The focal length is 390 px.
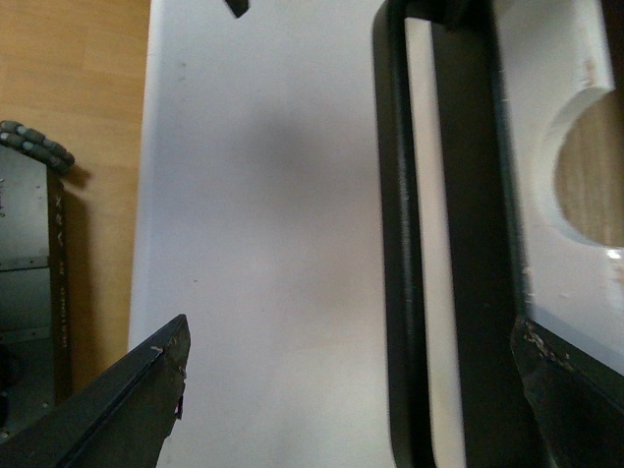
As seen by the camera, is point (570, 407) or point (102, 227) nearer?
point (570, 407)

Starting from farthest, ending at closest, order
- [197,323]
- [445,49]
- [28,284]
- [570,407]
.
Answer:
[28,284]
[197,323]
[445,49]
[570,407]

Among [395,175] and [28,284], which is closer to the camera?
[395,175]

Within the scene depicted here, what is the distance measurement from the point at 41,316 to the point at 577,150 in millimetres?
848

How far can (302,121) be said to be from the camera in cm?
29.4

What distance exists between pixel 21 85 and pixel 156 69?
0.895 metres

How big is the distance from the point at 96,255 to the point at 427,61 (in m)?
0.932

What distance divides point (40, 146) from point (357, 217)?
796 millimetres

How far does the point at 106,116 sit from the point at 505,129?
1.043 m

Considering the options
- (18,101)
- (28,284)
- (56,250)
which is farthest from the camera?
(18,101)

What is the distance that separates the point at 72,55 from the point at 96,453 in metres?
1.154

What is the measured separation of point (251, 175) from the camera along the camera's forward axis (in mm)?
273

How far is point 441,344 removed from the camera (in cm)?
12.3

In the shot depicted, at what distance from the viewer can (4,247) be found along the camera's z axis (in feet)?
2.342

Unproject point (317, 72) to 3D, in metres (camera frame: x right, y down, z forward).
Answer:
(0.005, -0.126, 0.307)

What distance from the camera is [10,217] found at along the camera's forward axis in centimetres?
72.7

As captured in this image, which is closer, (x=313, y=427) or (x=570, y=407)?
(x=570, y=407)

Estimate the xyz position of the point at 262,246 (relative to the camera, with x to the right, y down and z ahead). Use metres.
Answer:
(-0.033, 0.008, 0.266)

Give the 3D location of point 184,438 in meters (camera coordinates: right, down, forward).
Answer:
(-0.076, 0.121, 0.228)

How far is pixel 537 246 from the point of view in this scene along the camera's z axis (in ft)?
0.354

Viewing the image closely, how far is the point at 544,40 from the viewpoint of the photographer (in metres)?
0.109

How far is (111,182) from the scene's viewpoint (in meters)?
0.935

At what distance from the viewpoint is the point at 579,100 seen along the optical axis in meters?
0.101
